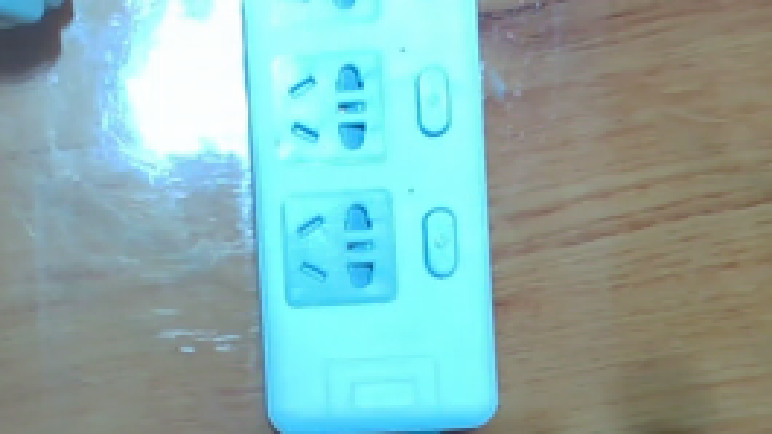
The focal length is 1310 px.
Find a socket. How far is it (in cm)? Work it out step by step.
Pixel: (342, 222)
Opposite edges: (338, 194), (342, 305)
Apparent span = √((342 − 338)² + (305 − 194)²) = 111 px
Actual span ≈ 3.3 cm
Depth = focal length × actual span ÷ apparent span = 1310 × 3.3 ÷ 111 = 38.9 cm
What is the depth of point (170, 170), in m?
0.425
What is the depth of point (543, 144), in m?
0.424
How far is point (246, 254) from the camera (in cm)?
42.5
